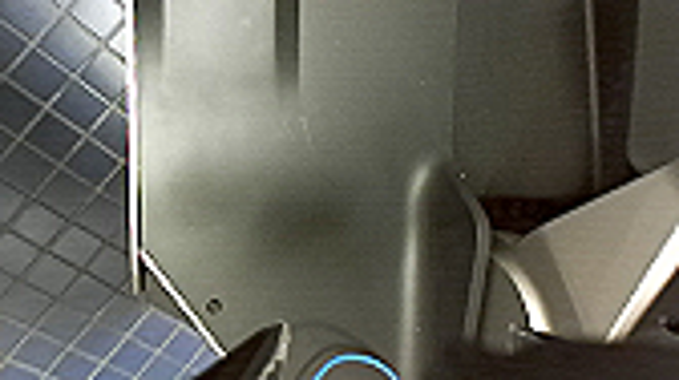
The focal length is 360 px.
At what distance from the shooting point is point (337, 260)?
26.4cm

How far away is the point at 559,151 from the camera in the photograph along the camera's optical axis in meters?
0.353

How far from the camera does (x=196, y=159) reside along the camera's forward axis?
228 mm

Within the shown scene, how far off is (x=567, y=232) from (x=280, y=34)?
8.45 inches

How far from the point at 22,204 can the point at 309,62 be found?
44.8 cm

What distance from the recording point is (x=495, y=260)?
9.71 inches

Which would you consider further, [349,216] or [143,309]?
[143,309]

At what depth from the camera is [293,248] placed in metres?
0.253

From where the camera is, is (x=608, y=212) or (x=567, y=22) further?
(x=567, y=22)

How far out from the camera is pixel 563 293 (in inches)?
8.23

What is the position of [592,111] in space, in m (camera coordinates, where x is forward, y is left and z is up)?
(0.360, -0.258, 0.090)

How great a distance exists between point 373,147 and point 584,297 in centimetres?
15.7

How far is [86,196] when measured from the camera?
479mm

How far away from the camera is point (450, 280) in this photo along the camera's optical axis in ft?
0.853

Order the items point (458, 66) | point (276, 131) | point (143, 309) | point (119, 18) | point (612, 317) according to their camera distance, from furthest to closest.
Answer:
1. point (143, 309)
2. point (119, 18)
3. point (458, 66)
4. point (276, 131)
5. point (612, 317)

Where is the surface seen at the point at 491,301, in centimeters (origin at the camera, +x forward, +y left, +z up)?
(24.9, -10.8, -6.9)

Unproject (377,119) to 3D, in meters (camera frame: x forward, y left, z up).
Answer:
(0.263, -0.031, 0.059)

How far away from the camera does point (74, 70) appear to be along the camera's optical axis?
44.5cm

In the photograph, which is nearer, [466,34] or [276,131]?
[276,131]

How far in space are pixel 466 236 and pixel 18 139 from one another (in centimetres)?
52.9

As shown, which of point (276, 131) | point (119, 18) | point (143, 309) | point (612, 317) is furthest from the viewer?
point (143, 309)

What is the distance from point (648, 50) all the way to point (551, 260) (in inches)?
10.82

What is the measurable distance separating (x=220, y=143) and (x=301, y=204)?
0.066 meters
